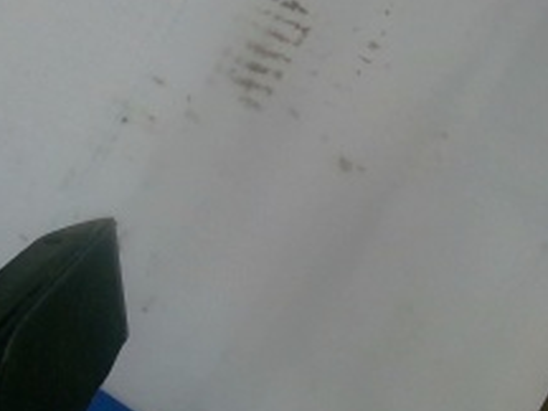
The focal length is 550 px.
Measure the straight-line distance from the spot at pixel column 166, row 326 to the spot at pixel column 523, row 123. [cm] 24.1 centimeters
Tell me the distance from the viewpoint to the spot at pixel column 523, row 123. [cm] 31.5 centimeters
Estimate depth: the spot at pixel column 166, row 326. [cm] 32.5 centimeters
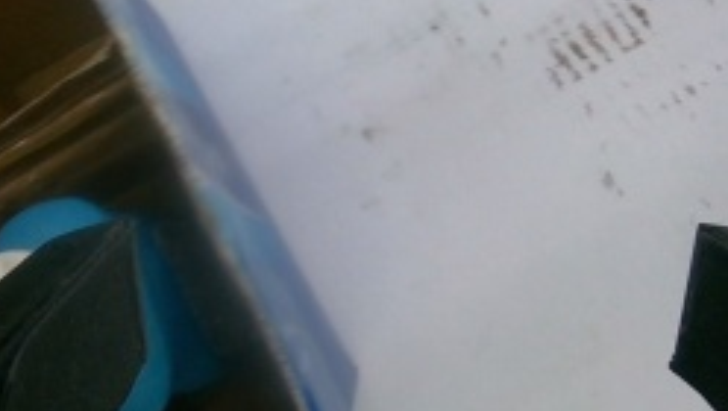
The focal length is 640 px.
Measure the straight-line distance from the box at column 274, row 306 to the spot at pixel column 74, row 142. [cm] 11.7 centimeters
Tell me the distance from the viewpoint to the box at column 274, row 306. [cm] 22.0 centimeters
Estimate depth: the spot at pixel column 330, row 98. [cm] 37.8 centimeters
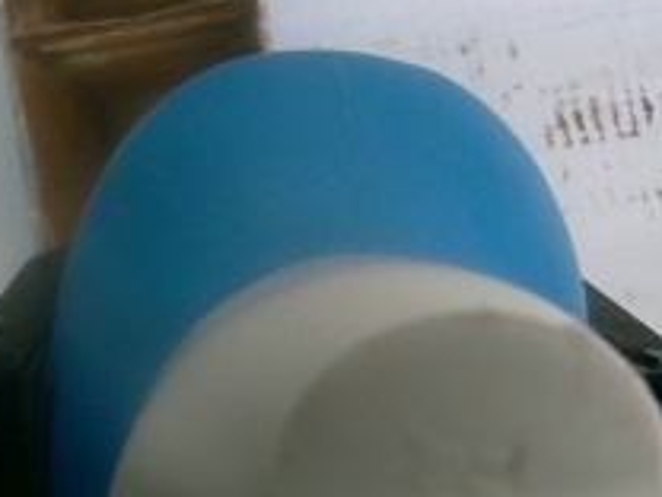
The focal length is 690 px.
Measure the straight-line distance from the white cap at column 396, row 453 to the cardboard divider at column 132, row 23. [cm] 27.2 centimeters
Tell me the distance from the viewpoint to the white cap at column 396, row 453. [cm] 6.2 centimeters
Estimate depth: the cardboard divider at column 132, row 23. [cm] 29.0 centimeters
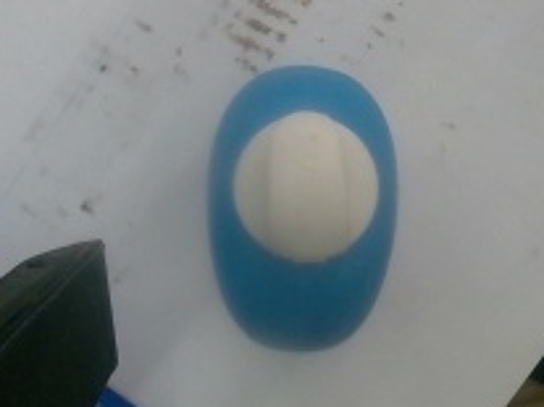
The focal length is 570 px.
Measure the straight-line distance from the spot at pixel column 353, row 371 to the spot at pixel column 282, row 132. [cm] 22.8 centimeters
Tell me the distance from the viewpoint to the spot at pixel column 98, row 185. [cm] 31.9 centimeters
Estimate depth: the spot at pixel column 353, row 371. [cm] 31.6 centimeters
